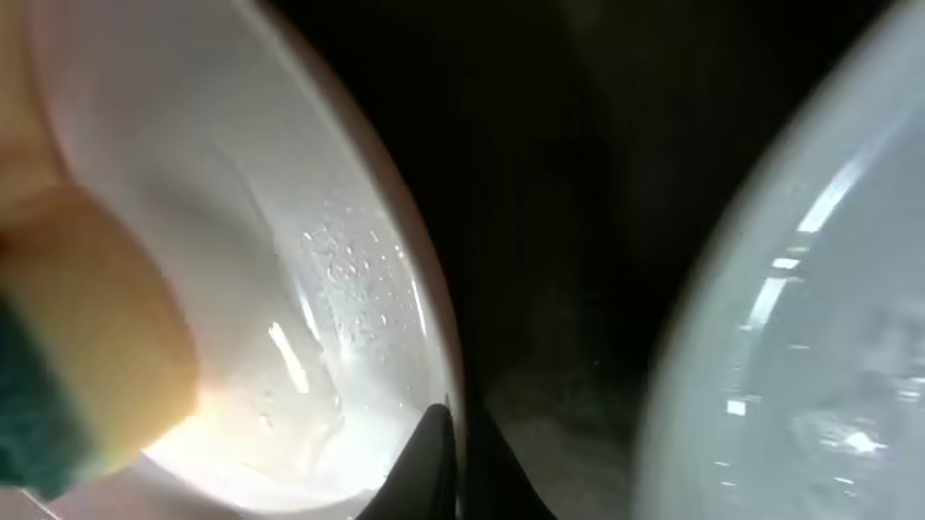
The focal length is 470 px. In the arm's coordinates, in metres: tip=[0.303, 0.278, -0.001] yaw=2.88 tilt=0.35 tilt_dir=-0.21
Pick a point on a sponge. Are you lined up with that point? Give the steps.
Sponge: pixel (72, 390)
Going straight down, the gripper lands at: (476, 391)
Gap right in the image ≈ -0.090 m
Gap up in the image ≈ -0.003 m
Image right, in the arm's axes = (cos(yaw), sin(yaw)) = (cos(2.88), sin(2.88)) = (-0.966, 0.259)
Image up, in the arm's axes = (-sin(yaw), cos(yaw)) = (-0.259, -0.966)
Move = gap right × image right + gap up × image up = -0.090 × (-0.966, 0.259) + (-0.003) × (-0.259, -0.966) = (0.088, -0.020) m
New position = tip + move = (0.303, 0.278) + (0.088, -0.020) = (0.391, 0.258) m
Length of the move = √(0.088² + (-0.020)²) = 0.090 m
Lined up (within 0.02 m)? 0.090 ≥ 0.02, so no
